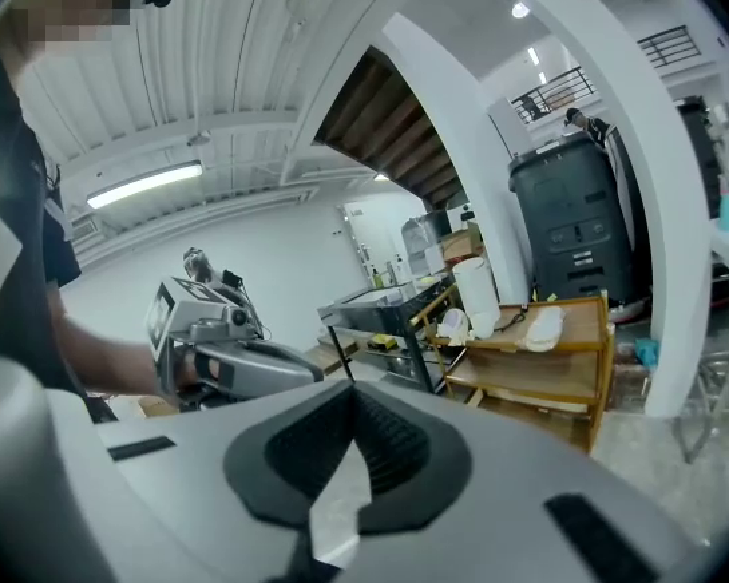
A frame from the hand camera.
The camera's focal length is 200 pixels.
The picture puts the spot at pixel (519, 401) at a depth of 0.92 m.
Relative to the camera, the spot at pixel (260, 158) sits at a depth of 2.17 m.
The camera sees the spot at pixel (286, 137) at a depth of 2.01 m.
The depth offset of the spot at pixel (347, 210) relative to the spot at pixel (250, 397) is 3.69 m.
The distance separating the spot at pixel (286, 137) and the spot at pixel (260, 158) is roughly 0.47 m.
By my estimate, the spot at pixel (435, 187) is 2.84 m from the camera.
The distance separating the spot at pixel (224, 377) and the spot at pixel (347, 210) is roughly 4.06 m.
The spot at pixel (224, 377) appears at a camera distance of 0.13 m.
